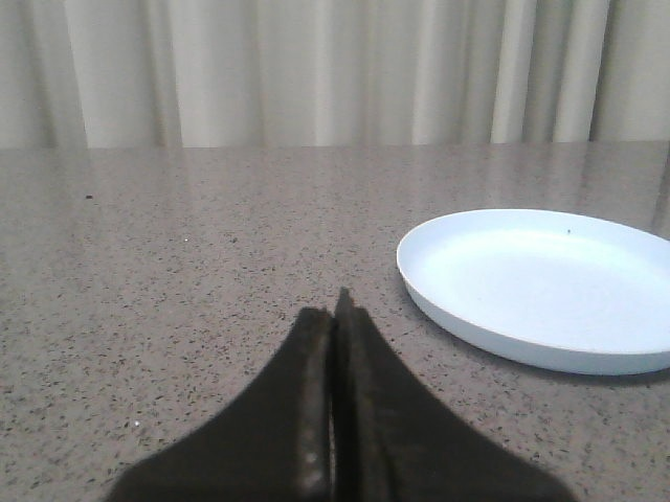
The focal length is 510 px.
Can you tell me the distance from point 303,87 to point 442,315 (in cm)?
49.0

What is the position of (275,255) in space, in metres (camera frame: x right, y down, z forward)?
(-0.044, 0.020, 0.375)

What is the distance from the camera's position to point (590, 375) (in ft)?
0.806

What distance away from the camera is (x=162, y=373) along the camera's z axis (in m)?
0.251

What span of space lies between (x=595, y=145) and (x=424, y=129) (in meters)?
0.223

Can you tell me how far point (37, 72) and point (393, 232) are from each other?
21.95 inches

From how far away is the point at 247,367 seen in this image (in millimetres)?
254

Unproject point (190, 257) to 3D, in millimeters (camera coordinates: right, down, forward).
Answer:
(-106, 22, 373)

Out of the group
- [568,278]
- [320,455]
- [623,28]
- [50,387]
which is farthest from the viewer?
[623,28]

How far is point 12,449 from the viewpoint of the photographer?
0.681 ft

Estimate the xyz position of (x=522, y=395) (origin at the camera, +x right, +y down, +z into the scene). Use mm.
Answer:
(84, 76, 233)

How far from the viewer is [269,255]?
0.375 meters

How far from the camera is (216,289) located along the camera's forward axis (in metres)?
0.329

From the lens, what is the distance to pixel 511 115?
694 millimetres

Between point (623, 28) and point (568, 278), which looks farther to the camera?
point (623, 28)

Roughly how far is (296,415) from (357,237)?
1.089 feet

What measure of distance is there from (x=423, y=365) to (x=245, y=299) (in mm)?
119

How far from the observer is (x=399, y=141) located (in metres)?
0.721

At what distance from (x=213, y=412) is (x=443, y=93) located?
1.864 ft

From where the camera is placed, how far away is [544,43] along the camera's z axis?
677 millimetres

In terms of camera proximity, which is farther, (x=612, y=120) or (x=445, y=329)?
(x=612, y=120)

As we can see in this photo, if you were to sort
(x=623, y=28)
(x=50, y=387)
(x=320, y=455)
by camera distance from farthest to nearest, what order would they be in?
(x=623, y=28) → (x=50, y=387) → (x=320, y=455)

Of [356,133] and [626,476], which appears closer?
[626,476]
